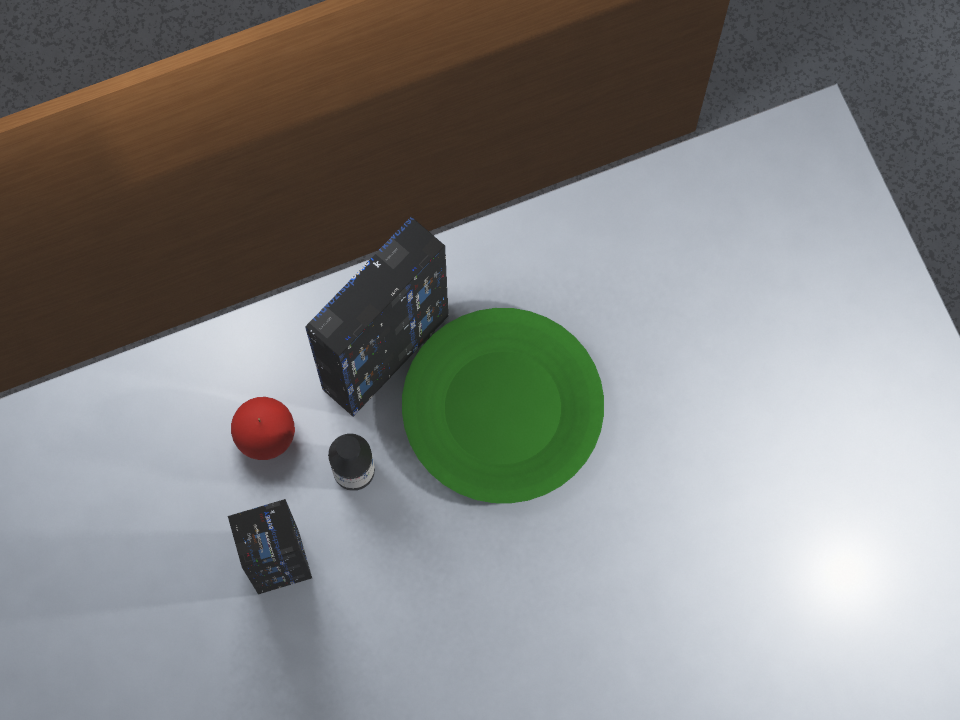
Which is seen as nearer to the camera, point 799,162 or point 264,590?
point 264,590

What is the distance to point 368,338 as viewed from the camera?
8.269 ft

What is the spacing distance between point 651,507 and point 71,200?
0.97 meters

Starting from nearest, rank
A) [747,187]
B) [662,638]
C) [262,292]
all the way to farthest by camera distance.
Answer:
[662,638] < [747,187] < [262,292]

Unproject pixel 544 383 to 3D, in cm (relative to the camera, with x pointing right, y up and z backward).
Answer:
(8.6, -3.1, -275.4)

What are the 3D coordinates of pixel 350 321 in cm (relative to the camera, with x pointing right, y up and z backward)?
(-15.6, 4.6, -247.9)

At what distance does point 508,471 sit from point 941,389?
0.59 meters

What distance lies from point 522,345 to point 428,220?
953 mm

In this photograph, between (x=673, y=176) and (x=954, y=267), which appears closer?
(x=673, y=176)

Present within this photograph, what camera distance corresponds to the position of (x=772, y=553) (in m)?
2.69

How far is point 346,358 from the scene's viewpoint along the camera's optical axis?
8.209 feet

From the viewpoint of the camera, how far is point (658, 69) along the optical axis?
3.43 m

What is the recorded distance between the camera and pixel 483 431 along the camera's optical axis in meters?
2.74

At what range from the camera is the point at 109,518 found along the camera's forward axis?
270.7 cm

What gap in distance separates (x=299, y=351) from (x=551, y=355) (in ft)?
1.11

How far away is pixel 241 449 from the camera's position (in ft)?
8.80

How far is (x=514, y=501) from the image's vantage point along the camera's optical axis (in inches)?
105.99
